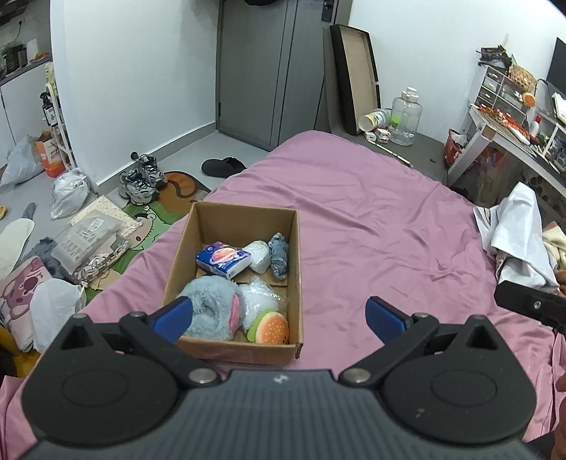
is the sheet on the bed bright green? no, the sheet on the bed is pink.
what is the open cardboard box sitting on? the bed
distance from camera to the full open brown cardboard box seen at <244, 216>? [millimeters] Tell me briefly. Approximately 373mm.
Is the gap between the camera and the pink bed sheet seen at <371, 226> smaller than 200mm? No
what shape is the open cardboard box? rectangular
